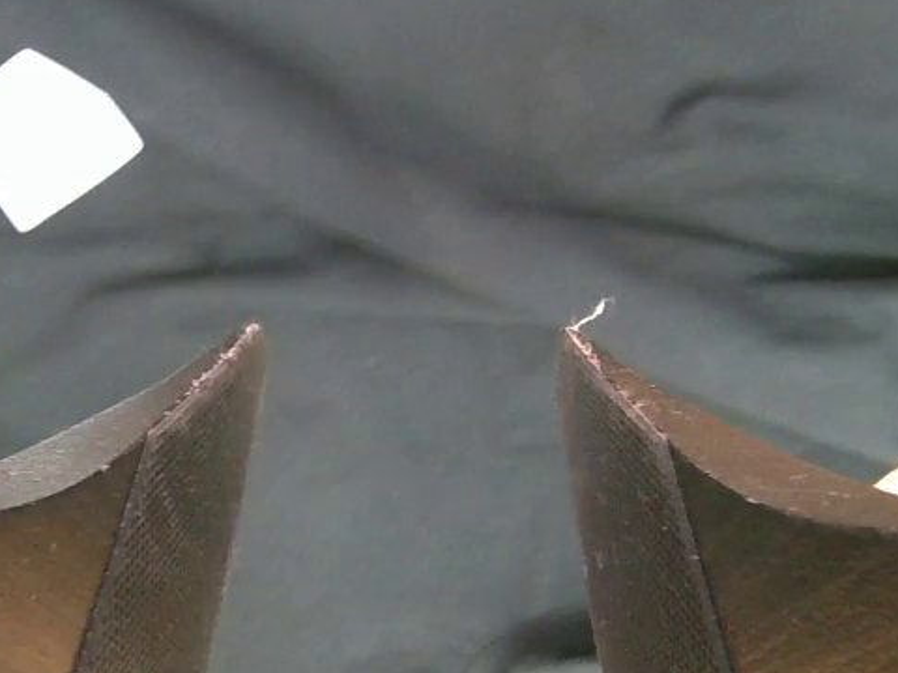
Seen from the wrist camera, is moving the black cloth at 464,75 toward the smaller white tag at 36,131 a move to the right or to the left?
left

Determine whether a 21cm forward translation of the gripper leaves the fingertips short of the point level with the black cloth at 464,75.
no

